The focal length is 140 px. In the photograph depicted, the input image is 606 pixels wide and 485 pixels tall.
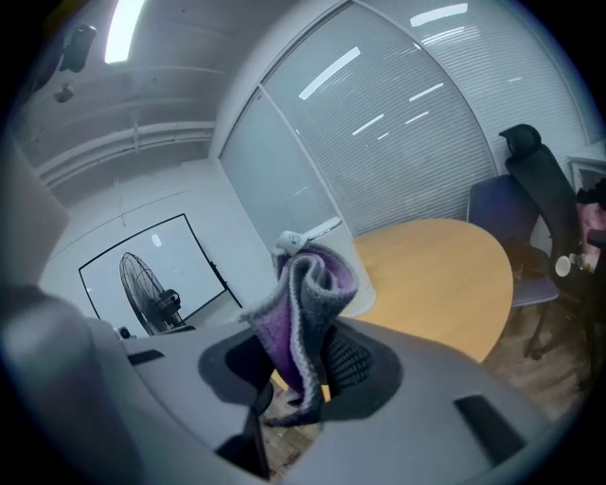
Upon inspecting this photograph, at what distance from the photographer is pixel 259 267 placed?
67.35 inches

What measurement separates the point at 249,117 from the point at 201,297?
5.934 ft

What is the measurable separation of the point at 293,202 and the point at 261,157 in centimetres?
55.6

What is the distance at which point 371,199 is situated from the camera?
89.7 cm

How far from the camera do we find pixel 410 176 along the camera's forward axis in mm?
700

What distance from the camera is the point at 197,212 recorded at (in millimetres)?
1476

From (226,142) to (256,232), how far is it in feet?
3.94

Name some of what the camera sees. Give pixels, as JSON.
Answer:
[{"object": "folded purple-and-grey knitted cloth", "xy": [308, 296]}]

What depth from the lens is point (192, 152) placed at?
5.205 feet

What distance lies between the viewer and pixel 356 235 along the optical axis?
1075 millimetres

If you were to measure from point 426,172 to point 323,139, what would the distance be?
71.0 centimetres

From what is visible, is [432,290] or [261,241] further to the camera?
[261,241]

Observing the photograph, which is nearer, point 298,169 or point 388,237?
point 388,237

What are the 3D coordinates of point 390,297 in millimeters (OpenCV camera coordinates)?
(245, 162, 354)

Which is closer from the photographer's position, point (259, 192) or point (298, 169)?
point (298, 169)

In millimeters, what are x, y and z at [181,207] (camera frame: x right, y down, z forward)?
(-1458, -393, 1372)

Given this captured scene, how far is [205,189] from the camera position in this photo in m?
1.59

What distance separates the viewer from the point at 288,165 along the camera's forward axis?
44.78 inches
